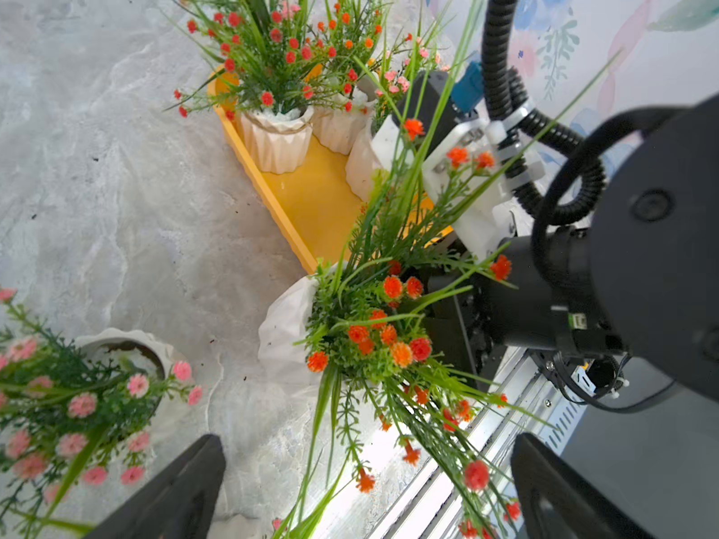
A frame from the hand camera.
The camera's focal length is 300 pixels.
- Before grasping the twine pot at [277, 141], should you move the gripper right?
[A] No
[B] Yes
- A
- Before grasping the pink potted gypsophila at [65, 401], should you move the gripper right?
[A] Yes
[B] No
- B
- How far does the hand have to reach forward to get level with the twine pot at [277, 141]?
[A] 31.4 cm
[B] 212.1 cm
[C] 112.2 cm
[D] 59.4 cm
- A
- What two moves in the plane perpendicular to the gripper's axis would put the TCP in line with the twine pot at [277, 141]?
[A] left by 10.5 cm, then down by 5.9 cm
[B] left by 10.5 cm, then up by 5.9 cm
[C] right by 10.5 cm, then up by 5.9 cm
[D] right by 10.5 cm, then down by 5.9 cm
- B
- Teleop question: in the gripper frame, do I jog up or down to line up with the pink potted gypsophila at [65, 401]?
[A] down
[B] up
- A
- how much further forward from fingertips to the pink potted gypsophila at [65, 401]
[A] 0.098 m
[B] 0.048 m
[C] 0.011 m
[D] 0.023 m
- B
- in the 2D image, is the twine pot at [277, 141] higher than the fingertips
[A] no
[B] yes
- B
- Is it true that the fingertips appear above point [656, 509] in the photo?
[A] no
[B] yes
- B
